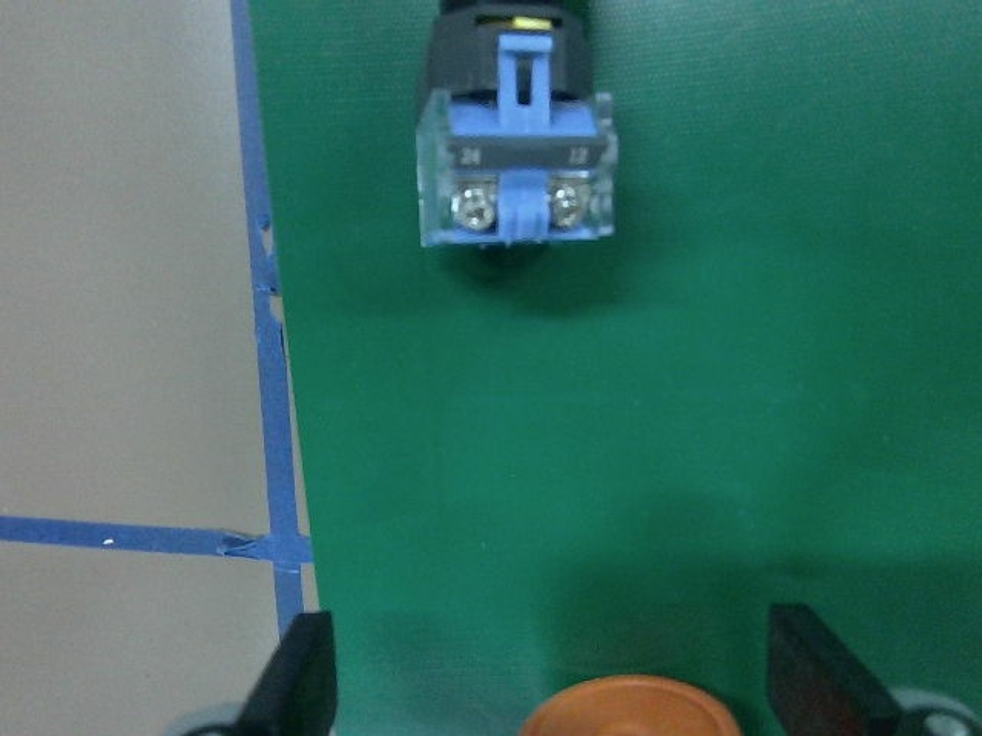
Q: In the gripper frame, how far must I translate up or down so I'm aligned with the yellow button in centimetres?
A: You need 10.2 cm up.
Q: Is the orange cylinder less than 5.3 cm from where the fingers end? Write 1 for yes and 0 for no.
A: 1
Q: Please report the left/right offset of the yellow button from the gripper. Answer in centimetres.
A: Maybe 0.8 cm left.
